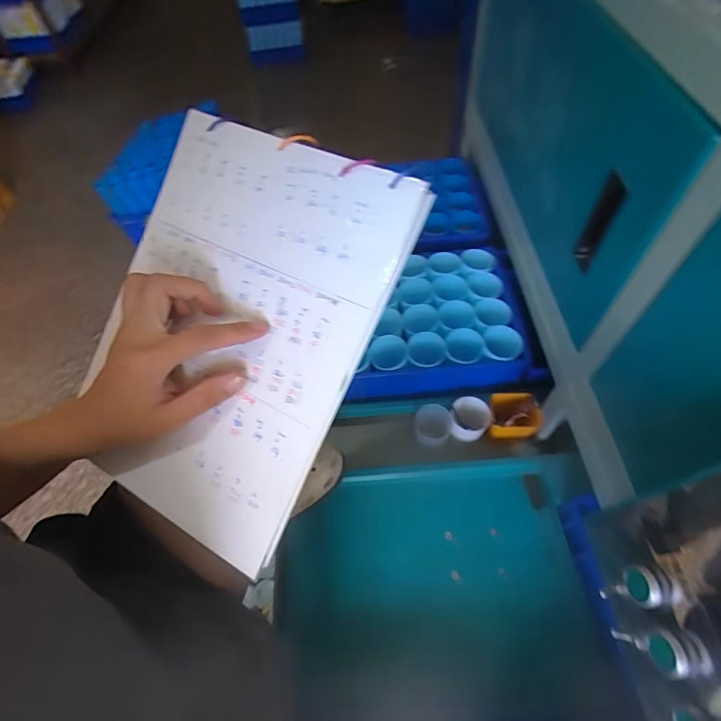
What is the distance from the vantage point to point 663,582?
322 mm

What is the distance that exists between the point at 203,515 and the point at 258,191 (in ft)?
0.800

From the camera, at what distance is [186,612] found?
1.143 feet

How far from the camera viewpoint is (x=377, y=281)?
270 millimetres

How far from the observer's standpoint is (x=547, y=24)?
0.547 m

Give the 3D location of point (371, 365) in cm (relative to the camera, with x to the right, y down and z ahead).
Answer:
(1.8, 0.8, 67.3)

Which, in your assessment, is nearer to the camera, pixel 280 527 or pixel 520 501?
pixel 280 527

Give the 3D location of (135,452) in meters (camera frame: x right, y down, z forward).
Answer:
(-0.178, 0.073, 0.323)

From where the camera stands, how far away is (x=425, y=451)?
76.0 centimetres

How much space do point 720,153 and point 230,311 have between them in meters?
0.398

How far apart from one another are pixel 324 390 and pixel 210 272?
0.423ft

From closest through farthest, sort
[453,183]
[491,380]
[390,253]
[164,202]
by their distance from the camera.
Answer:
[390,253] < [164,202] < [491,380] < [453,183]

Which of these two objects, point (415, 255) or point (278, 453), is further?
point (415, 255)

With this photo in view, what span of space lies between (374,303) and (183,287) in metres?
0.133

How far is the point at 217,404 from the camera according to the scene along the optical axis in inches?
11.74

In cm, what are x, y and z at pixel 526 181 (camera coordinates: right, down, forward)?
(32.1, -34.8, 79.2)

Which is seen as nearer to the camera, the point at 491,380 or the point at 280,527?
the point at 280,527

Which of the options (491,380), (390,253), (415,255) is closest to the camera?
(390,253)

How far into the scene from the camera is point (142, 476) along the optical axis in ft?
1.038

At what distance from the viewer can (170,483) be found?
1.020 feet

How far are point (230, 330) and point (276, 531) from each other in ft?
0.472

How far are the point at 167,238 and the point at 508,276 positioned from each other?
0.700m

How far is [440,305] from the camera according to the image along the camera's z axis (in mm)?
734
